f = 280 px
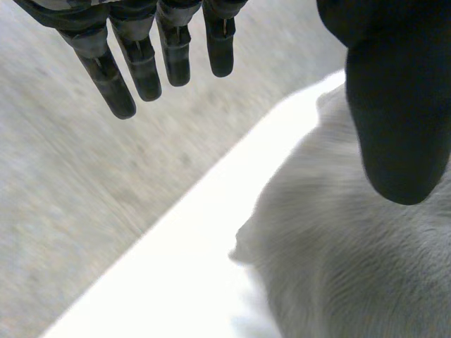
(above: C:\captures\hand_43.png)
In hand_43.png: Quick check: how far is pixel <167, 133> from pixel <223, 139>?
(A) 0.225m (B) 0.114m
(B)

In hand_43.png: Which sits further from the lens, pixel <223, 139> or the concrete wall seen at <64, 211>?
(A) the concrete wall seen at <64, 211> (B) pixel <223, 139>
(B)

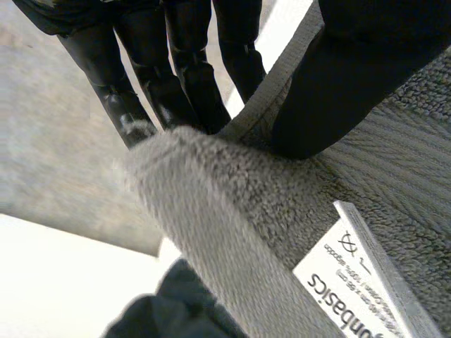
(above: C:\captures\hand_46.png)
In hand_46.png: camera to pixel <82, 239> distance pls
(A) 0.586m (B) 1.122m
(A)

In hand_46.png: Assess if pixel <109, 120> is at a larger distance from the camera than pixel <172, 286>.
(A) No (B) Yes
(B)

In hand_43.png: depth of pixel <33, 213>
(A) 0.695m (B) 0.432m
(B)

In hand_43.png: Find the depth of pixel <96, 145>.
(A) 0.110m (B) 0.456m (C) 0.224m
(B)

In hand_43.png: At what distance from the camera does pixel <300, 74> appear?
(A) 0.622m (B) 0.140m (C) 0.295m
(A)

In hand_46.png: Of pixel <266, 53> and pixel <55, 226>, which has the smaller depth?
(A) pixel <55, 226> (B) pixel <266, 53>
(B)

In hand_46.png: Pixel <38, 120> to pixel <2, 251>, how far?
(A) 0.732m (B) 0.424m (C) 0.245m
(C)

